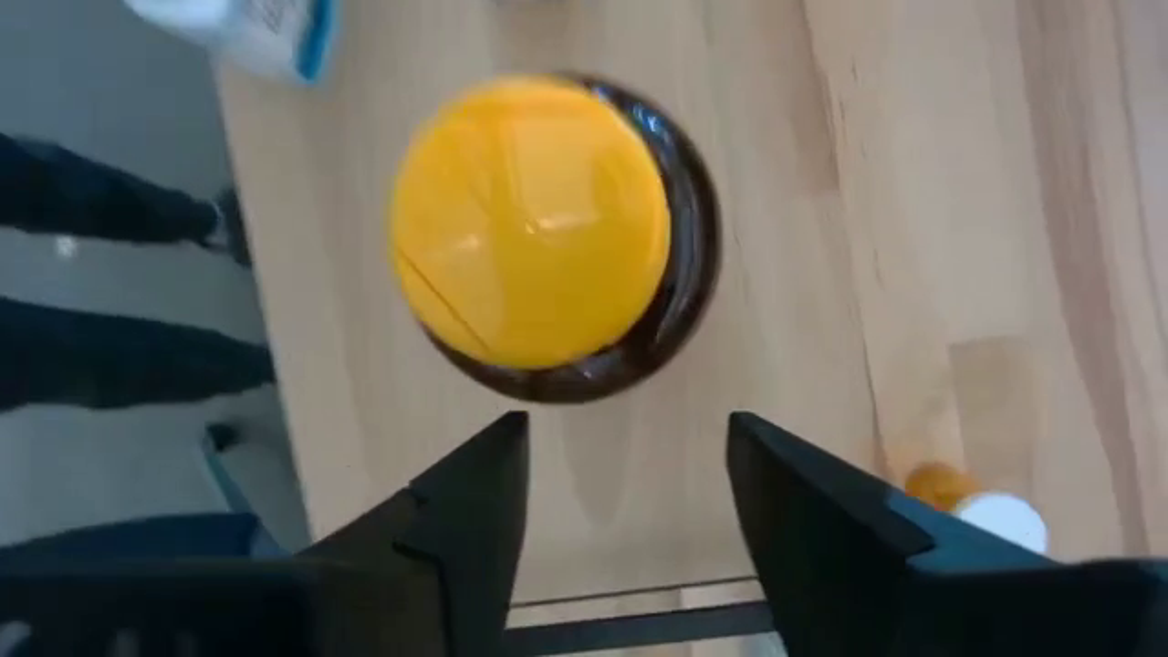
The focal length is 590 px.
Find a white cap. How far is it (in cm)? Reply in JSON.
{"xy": [995, 511], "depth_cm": 29.5}
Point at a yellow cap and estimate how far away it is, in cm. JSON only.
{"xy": [530, 208], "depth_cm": 9.0}
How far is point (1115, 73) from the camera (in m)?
0.334
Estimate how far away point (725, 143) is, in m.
0.360
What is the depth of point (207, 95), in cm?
117.8
